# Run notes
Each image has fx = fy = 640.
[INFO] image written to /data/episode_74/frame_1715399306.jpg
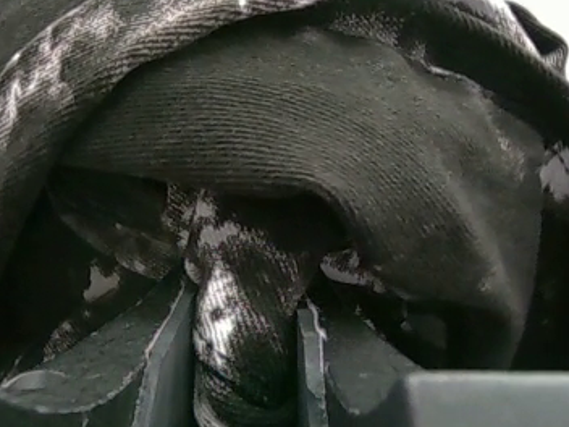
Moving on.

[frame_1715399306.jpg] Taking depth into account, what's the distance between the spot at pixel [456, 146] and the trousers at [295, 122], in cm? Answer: 3.6
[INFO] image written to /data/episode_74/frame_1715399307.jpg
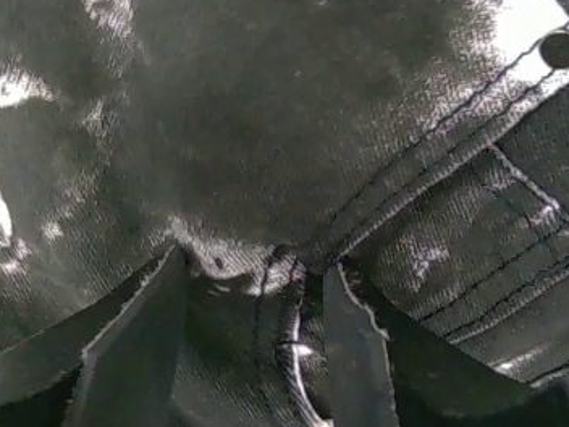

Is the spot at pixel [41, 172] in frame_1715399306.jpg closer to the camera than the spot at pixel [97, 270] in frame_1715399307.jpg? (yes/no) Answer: Yes
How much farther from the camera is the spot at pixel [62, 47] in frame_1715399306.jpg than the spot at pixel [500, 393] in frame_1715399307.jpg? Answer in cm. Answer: 4.9
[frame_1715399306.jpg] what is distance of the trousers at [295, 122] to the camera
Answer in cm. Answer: 11.7
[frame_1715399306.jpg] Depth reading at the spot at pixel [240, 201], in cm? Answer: 11.6
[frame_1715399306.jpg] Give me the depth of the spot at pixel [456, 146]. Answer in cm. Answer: 13.1
